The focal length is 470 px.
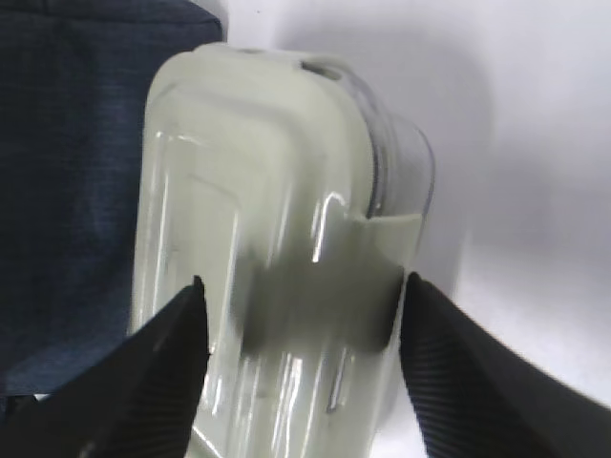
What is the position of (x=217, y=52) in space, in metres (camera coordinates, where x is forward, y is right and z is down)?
(0.139, -0.027, -0.047)

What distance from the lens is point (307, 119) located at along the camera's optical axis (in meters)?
0.109

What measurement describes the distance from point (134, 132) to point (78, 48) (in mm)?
41

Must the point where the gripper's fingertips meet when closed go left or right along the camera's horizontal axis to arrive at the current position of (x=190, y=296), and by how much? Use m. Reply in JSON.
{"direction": "left", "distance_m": 0.025}

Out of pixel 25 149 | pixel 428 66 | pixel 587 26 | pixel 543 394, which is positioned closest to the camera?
pixel 543 394

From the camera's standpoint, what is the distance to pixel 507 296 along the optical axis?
137 millimetres

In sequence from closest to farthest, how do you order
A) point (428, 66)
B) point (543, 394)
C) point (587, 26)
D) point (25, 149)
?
point (543, 394) < point (587, 26) < point (428, 66) < point (25, 149)

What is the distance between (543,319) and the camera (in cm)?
13.0

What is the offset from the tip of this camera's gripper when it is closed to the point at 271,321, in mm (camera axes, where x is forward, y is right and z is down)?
(-6, -8, 2)

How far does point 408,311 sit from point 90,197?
16.4cm

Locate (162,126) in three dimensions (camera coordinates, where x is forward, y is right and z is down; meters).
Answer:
(0.148, -0.046, -0.027)

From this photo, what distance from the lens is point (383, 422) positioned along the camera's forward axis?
17.5 cm

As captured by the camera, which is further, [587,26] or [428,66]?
[428,66]

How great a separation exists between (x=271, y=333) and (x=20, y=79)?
0.157 m

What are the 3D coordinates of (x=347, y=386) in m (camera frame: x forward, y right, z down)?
(0.121, 0.010, 0.045)

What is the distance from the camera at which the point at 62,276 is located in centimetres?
21.6

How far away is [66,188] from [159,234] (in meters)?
0.081

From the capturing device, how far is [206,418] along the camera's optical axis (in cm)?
14.1

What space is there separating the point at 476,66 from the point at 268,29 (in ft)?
0.322

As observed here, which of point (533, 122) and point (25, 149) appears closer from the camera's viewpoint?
point (533, 122)

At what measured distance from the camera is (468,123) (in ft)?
0.462

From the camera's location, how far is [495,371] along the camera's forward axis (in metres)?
0.077

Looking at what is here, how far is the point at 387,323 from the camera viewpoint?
124 mm

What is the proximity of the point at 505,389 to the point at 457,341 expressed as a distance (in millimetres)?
16

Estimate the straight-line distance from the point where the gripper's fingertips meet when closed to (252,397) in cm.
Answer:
2.6

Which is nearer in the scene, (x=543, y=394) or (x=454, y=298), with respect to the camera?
(x=543, y=394)

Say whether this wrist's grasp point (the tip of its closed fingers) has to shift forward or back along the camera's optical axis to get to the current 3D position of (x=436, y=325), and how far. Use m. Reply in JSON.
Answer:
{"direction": "back", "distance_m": 0.027}
